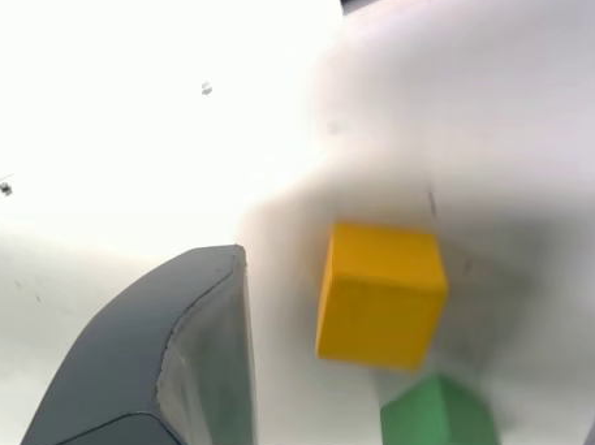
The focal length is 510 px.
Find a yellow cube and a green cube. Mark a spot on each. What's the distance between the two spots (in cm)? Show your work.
Yellow cube: pixel (383, 286), depth ~ 17.6 cm
Green cube: pixel (439, 430), depth ~ 22.4 cm
Gap across the image ~ 7.4 cm
Depth gap = 22.4 - 17.6 = 4.8 cm
Distance = sqrt(gap across the image**2 + depth gap**2) = sqrt(7.4**2 + 4.8**2) = 8.8 cm
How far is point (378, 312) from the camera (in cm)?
18.3
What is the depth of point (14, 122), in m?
0.202
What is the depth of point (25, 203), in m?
0.225
